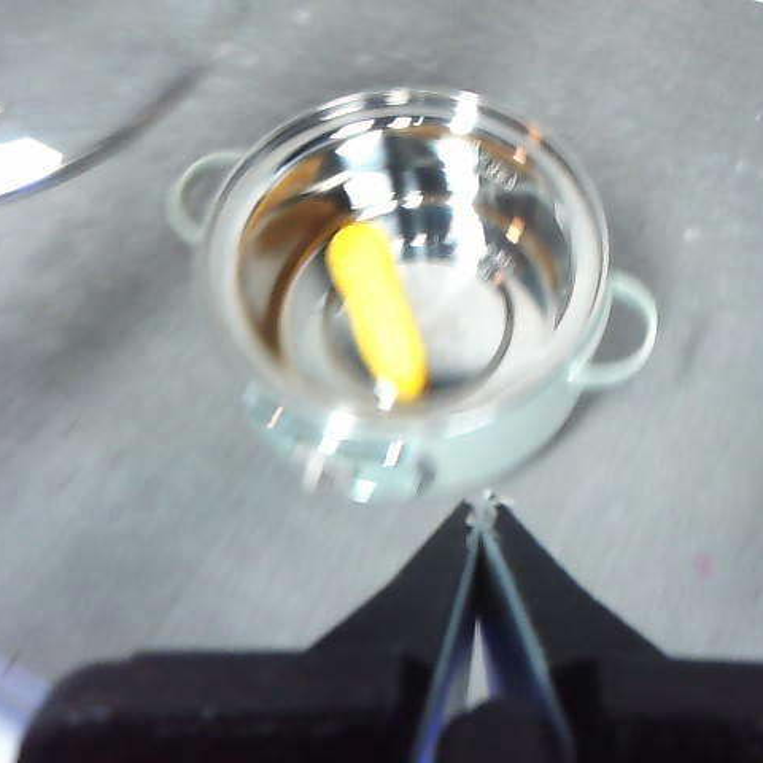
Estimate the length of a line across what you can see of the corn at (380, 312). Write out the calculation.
Real size ~ 4.3 cm
Endpoints: (348, 324), (410, 303)
Size in pixels = sqrt((410 - 348)**2 + (324 - 303)**2) = 65 px
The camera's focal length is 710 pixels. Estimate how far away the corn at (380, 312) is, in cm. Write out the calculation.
Depth = focal length * real size / size in pixels = 710 * 4.3 / 65 = 47.0 cm
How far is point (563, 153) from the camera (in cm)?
43.6
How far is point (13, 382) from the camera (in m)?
0.531
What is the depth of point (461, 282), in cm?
52.5
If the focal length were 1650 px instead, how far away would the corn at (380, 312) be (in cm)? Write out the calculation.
Depth = focal length * real size / size in pixels = 1650 * 4.3 / 65 = 109.2 cm
